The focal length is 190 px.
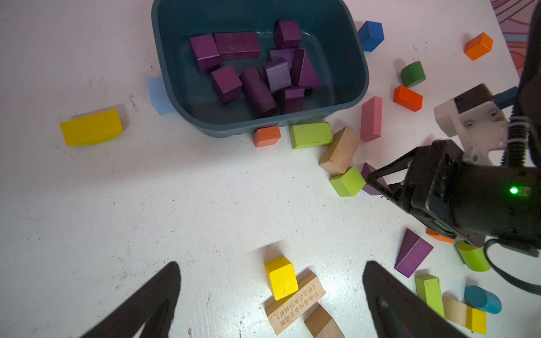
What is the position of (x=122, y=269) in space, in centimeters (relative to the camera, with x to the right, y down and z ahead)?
(-15.9, 10.3, 20.2)

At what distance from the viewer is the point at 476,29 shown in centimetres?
42.9

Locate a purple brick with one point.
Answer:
[367,169]

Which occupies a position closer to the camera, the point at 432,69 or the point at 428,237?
the point at 428,237

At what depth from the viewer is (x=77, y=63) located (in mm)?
222

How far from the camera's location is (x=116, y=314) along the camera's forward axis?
6.3cm

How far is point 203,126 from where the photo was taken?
0.182 m

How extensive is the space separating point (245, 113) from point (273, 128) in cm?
5.0

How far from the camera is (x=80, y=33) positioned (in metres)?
0.228

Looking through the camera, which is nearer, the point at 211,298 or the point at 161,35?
the point at 161,35

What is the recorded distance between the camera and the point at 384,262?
281mm

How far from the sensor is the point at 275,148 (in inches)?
10.48

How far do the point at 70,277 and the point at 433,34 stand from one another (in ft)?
2.215

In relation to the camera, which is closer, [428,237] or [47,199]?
[47,199]

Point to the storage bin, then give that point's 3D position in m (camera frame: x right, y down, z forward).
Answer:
[175, 44], at (-0.120, -0.144, 0.238)

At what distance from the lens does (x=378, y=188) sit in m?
0.244

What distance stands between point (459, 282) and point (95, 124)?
1.821 ft

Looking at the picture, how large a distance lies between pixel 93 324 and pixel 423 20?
0.681m

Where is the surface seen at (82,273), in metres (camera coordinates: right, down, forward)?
(-0.193, 0.103, 0.193)
